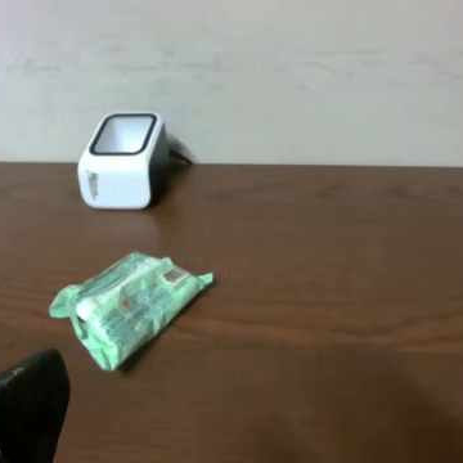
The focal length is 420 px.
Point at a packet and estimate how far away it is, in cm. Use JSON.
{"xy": [121, 308], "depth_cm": 30.5}
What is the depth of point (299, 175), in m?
0.577
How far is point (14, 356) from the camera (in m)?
0.314
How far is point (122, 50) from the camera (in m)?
0.554
